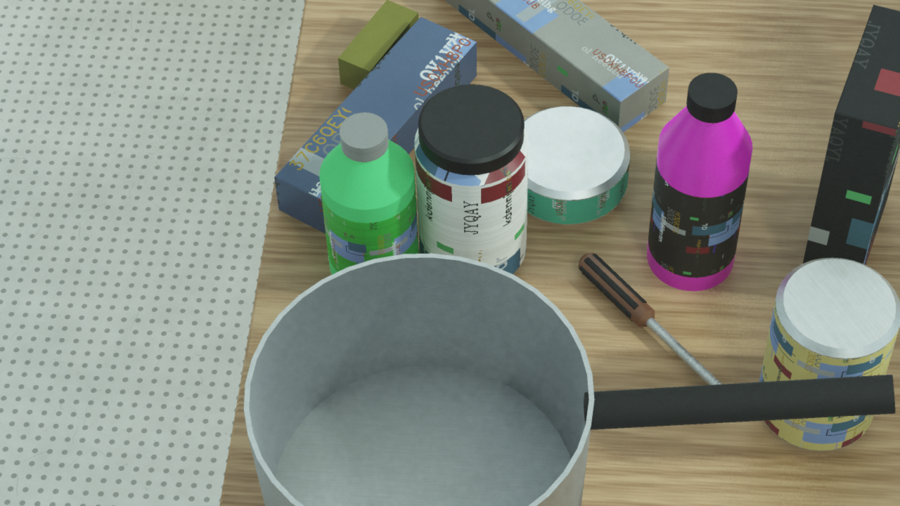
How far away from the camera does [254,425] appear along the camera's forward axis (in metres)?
1.095

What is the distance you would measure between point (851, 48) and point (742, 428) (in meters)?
0.349

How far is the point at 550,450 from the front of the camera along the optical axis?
1181 mm

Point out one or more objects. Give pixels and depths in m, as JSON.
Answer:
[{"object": "bottle", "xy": [699, 187], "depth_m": 1.176}, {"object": "box", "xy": [860, 147], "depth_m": 1.136}]

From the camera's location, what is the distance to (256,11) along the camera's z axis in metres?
2.434

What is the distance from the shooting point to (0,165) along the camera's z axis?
89.80 inches

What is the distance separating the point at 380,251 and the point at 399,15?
0.237 m

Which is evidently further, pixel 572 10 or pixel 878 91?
pixel 572 10

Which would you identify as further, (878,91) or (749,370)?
(749,370)

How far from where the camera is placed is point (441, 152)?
1165 millimetres

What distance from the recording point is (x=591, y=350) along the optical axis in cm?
123.3

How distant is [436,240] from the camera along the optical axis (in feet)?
4.038

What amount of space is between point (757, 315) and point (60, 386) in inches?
41.44

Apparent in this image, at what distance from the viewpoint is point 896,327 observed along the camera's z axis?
110.8cm

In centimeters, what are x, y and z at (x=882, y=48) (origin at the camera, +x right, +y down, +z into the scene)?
(26.4, -12.5, 115.3)

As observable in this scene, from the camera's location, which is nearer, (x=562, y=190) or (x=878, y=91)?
(x=878, y=91)

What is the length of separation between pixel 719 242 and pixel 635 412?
198 mm

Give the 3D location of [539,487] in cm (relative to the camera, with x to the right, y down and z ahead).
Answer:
(5.5, 14.5, 116.5)
